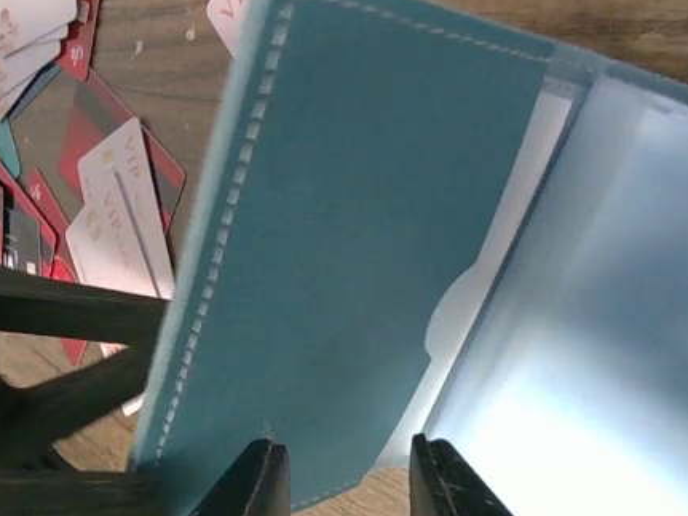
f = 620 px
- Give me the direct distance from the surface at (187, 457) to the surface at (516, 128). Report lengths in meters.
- 0.079 meters
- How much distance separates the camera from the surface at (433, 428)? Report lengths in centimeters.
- 15.5 centimeters
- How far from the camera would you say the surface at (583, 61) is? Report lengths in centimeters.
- 11.1 centimeters
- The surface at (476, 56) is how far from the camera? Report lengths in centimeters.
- 9.2 centimeters
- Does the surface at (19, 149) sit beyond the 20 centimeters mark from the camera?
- Yes
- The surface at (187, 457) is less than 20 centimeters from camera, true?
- Yes
